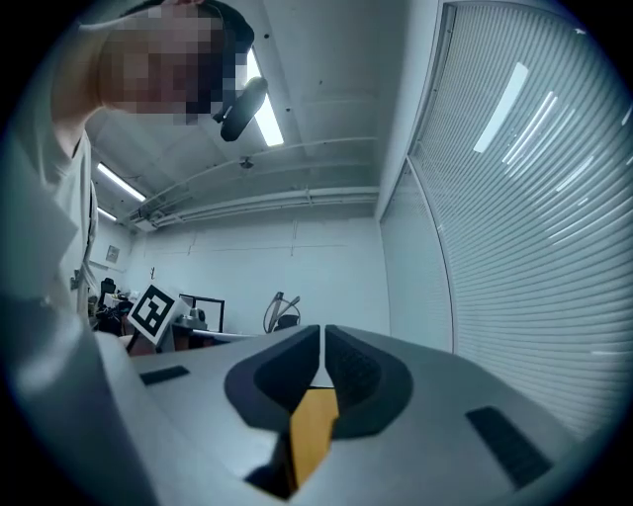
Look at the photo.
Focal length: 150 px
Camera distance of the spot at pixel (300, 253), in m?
It's about 2.337 metres away.
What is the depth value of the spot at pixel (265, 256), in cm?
About 241.0 centimetres from the camera.
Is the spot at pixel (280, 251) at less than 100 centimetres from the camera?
no
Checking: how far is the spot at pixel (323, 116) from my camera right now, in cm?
I'd say 174.4 centimetres.
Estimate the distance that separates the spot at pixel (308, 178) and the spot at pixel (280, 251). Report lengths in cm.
142.4 centimetres or so.
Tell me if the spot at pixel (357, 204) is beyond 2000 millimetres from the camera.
yes
